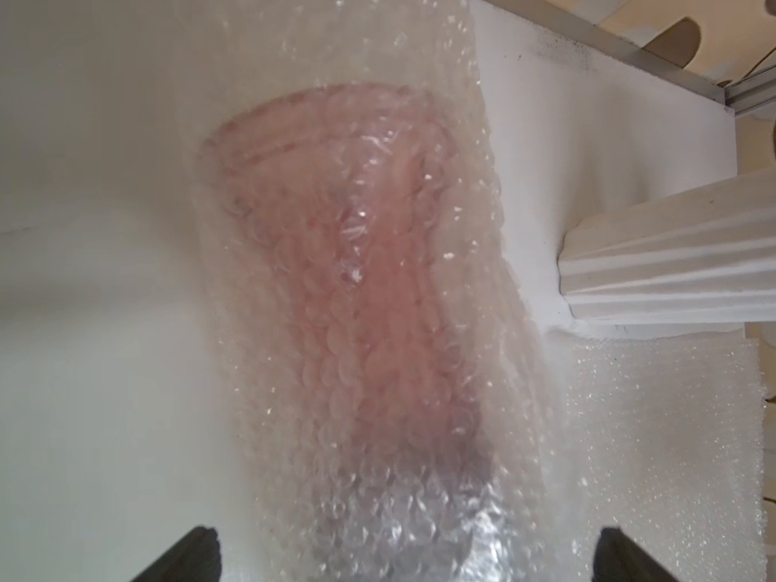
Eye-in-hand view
> to reach the pink vase @ (353, 259) the gripper should move how much each direction in its frame
Use millimeters.
left by 15, then up by 57, then forward by 42
